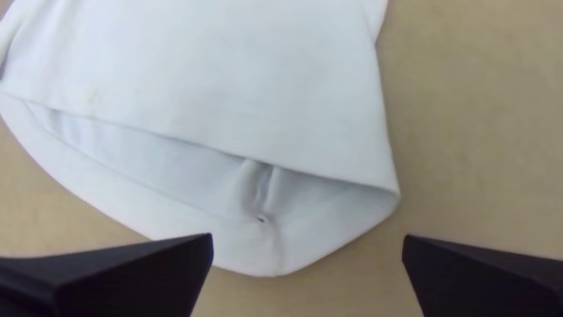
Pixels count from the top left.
the surface at column 469, row 198 compared to the surface at column 34, row 184, nearer:
The surface at column 469, row 198.
the surface at column 73, row 46 compared to the surface at column 261, row 282, nearer:
The surface at column 261, row 282.
the surface at column 531, row 141 depth:
17.6 cm.
